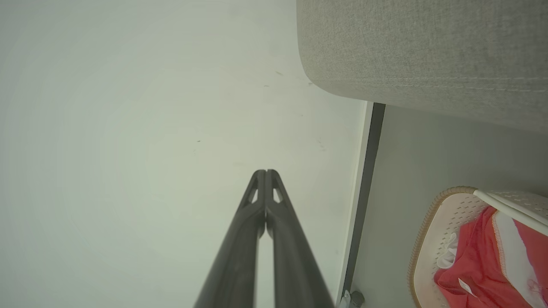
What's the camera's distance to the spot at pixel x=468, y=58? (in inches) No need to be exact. 5 inches.
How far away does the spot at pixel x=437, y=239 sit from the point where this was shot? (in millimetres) 407 millimetres.
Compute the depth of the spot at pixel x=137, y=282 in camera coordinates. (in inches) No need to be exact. 32 inches.
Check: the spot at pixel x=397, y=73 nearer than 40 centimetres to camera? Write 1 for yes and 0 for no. 1
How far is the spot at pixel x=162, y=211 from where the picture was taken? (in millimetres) 701 millimetres.
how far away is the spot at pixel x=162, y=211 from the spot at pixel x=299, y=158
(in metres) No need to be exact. 0.50 metres.
